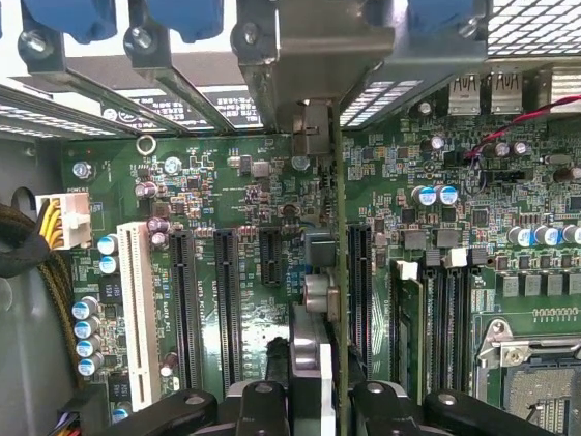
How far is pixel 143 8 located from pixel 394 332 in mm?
167

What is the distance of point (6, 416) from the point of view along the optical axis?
153 mm

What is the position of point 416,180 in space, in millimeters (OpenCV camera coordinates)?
(58, -17, 188)

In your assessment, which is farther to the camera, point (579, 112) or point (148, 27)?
point (579, 112)

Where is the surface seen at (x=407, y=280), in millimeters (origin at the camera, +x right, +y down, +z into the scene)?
(50, 27, 175)

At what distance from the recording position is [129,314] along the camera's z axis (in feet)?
0.59

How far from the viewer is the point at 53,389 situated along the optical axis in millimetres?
181

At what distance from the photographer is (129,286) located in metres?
0.18

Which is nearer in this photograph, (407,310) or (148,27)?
(148,27)

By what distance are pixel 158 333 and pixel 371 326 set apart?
10.0 cm

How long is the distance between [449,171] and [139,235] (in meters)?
0.14

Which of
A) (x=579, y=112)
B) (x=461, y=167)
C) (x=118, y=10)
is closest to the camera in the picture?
(x=118, y=10)

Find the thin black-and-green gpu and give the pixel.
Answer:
[322,317]

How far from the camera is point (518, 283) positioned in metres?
0.19

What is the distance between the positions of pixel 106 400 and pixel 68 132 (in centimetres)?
12.5

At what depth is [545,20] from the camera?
0.11 meters

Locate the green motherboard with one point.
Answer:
(249, 212)

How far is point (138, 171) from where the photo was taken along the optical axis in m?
0.19

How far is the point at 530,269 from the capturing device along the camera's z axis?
0.19 meters
